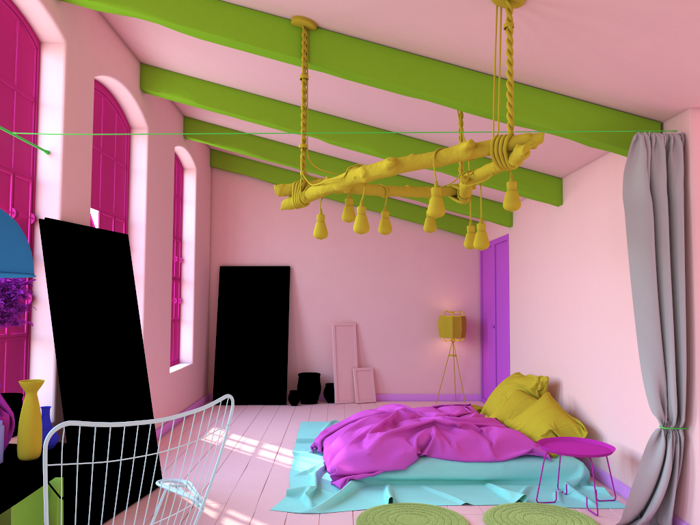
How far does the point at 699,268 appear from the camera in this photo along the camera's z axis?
4.06m

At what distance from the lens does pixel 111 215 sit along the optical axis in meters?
6.16

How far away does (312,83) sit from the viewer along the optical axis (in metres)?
5.64

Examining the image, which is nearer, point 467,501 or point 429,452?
point 467,501

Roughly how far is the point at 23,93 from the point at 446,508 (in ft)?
14.5

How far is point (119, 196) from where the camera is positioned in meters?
6.43

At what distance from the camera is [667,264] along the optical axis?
4.11 metres

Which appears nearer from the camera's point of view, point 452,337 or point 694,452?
point 694,452

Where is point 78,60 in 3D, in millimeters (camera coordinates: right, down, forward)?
(-2187, -1686, 4891)

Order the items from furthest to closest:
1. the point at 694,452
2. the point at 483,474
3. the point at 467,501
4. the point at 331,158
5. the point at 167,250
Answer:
the point at 331,158, the point at 167,250, the point at 483,474, the point at 467,501, the point at 694,452

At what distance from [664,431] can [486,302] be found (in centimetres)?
564

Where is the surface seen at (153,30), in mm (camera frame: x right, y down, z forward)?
(-1748, -2127, 5393)

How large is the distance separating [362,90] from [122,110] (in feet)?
8.92

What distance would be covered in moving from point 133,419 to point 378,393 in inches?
214

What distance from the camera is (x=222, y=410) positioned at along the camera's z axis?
898cm

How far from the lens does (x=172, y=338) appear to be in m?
8.56

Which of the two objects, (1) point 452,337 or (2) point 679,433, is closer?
(2) point 679,433

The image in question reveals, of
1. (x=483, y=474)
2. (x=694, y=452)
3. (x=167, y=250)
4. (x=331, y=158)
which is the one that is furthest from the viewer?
(x=331, y=158)

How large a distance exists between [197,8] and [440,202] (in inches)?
96.4

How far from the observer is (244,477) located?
5.53 m

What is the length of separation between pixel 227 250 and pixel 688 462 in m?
7.50

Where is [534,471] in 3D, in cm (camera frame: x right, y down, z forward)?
(163, 179, 537)

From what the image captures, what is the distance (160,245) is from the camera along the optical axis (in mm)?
7211
